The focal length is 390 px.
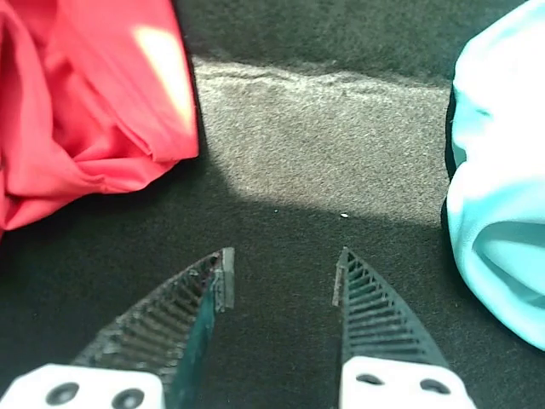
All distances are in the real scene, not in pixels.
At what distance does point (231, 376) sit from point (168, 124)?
0.162 m

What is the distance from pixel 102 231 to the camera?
9.46 inches

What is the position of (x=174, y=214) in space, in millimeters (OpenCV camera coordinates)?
(-53, 9, 234)

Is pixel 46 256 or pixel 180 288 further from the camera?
pixel 46 256

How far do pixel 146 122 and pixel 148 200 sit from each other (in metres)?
0.049

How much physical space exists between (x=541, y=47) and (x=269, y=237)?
0.564 ft

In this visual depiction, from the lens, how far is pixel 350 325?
94 millimetres

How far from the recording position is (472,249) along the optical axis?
0.687ft

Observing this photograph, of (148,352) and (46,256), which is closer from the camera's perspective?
(148,352)

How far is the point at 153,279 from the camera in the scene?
0.796 feet

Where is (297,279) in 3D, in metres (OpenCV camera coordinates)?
(0.021, 0.049, 0.233)

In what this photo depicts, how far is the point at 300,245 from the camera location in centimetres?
23.0

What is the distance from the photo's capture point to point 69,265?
247 mm

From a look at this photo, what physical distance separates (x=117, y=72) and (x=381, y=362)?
0.193 metres

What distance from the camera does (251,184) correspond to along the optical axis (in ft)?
0.740

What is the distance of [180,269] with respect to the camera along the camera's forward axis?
9.43 inches

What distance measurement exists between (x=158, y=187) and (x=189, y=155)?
0.031m

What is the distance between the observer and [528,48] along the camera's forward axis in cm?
19.5

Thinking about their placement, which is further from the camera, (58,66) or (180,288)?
(58,66)

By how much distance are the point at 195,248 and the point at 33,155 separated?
0.100 metres

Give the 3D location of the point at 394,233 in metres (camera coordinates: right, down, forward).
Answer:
(0.075, 0.020, 0.223)
